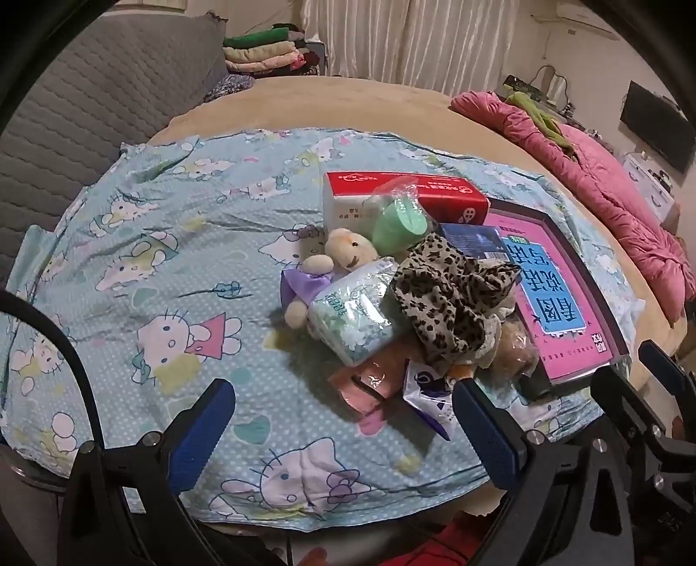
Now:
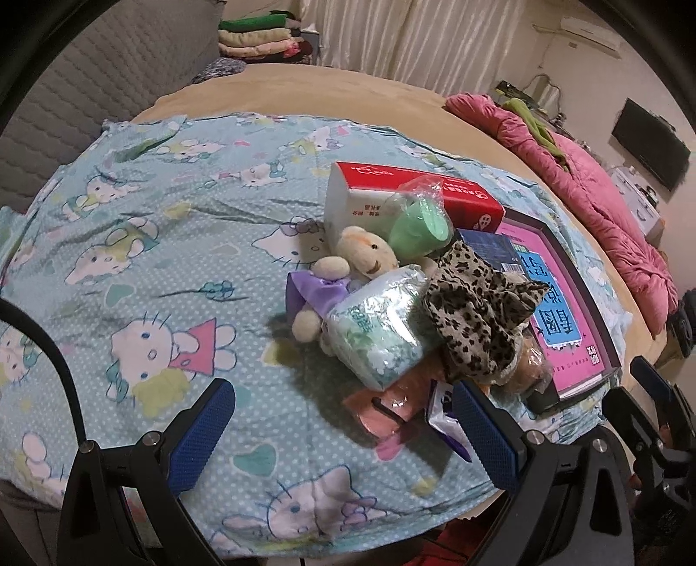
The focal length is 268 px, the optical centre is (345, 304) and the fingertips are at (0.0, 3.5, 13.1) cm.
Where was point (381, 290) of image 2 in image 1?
[356, 280]
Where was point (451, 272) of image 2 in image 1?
[421, 261]
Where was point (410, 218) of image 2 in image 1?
[386, 216]
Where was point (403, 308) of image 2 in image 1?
[376, 295]
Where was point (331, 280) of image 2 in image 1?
[317, 275]
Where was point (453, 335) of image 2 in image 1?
[417, 315]
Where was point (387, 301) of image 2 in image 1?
[361, 288]
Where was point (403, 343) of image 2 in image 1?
[373, 324]
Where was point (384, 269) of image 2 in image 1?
[362, 263]
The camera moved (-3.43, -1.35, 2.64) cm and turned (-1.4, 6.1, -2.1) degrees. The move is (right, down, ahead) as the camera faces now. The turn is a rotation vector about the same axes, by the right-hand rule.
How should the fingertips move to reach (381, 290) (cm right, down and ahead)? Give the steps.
Match in image 1: (356, 280)
Lens distortion: small
Without the rotation = (356, 280) rotated by (1.4, -6.1, 2.1) degrees = (328, 273)
Shift in x = 328 - 381 = -53 px
Pixels from centre = 328 - 345 = -17 px
Depth = (focal length × move right - pixels from centre × move ahead) / shift = (268 × (-3.43) - (-17) × 2.64) / (-53) = (-919.24 - (-44.88)) / (-53) = -874.36 / (-53) = 16.5 cm
Right of the camera = (x - centre x) × depth / focal length = (381 - 345) × 16.5 / 268 = 2.2 cm
Down from the camera = (y - centre y) × depth / focal length = (290 - 304) × 16.5 / 268 = -0.9 cm
From the fingertips = (right, down, depth) - fingertips = (2.2, -0.9, 16.5) - (0.0, 3.5, 13.1) = (2.2, -4.4, 3.4) cm
Would the fingertips close on that exact spot? no
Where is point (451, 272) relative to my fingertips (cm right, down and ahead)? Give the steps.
Match in image 1: (421, 261)
Lens distortion: too large to triangulate
Estimated depth ≈ 17.4 cm
Right of the camera ≈ 7.3 cm
Down from the camera ≈ -2.2 cm
From the fingertips = (right, down, depth) - fingertips = (7.3, -2.2, 17.4) - (0.0, 3.5, 13.1) = (7.3, -5.7, 4.3) cm
Would the fingertips close on that exact spot? no
